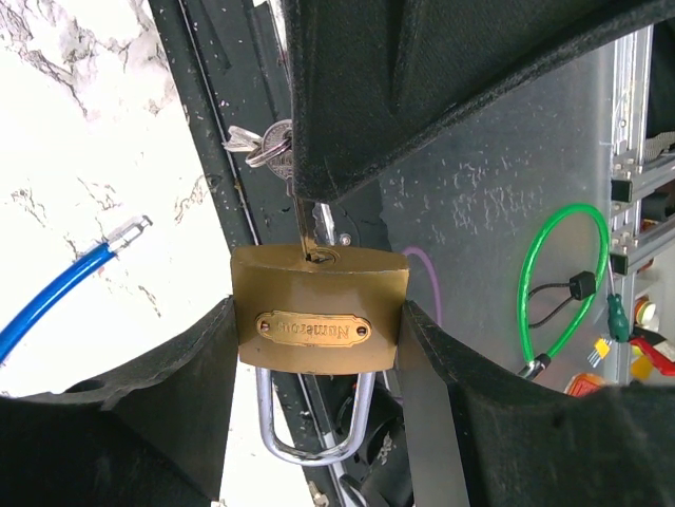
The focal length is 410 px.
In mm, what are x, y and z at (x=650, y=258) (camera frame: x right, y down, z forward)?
(487, 0, 642)

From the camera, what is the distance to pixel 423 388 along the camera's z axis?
98 millimetres

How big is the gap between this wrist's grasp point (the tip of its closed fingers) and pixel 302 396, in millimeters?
289

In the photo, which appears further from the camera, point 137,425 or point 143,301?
point 143,301

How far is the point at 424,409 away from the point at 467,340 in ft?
1.421

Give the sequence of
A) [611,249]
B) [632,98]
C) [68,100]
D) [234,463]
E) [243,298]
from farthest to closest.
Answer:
[611,249]
[632,98]
[234,463]
[68,100]
[243,298]

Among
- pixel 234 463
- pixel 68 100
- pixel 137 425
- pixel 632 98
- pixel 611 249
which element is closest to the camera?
pixel 137 425

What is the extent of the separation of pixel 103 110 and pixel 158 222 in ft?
0.267

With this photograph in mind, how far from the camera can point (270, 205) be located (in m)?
0.345

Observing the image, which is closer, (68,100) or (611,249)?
(68,100)

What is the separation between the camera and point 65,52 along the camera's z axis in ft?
0.831

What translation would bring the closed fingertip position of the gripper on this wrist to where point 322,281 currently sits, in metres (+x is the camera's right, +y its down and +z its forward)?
(0.001, -0.012, -0.022)

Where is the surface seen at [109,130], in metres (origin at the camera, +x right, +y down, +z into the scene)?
(-0.155, -0.086, 0.274)

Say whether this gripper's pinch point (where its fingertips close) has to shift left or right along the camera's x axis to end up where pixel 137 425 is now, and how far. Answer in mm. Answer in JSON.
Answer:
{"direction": "left", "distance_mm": 26}

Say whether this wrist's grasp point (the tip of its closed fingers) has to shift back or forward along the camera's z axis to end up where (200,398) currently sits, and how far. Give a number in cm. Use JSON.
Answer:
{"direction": "back", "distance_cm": 5.5}

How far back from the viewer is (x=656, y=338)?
70.9 centimetres

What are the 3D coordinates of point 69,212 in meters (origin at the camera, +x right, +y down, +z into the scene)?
(-0.182, -0.031, 0.274)

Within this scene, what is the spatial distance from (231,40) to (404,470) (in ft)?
1.134

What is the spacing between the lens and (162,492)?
0.253 feet

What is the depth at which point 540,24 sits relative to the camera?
0.072m

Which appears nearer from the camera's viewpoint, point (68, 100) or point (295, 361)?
point (295, 361)

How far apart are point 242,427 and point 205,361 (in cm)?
31.6

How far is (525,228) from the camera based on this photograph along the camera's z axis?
1.674ft

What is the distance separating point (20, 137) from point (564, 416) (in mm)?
318

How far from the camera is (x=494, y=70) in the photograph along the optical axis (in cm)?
7.9

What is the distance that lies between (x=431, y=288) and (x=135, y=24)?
0.352m

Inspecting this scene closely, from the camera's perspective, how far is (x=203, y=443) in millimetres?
96
